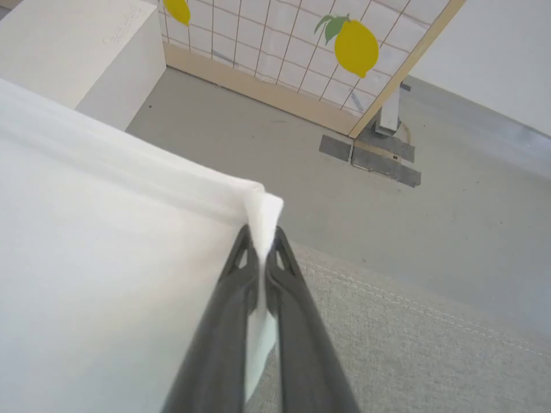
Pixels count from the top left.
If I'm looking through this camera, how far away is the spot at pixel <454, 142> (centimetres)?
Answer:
Estimated at 74.3 cm.
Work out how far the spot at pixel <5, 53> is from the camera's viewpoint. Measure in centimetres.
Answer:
39.8 cm from the camera.
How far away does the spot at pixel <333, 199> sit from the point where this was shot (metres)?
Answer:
Its depth is about 0.597 m.
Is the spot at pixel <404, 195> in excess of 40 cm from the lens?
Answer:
yes
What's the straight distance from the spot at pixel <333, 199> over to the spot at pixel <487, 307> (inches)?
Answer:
It comes to 14.2 in.
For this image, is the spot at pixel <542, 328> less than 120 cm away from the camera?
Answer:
yes
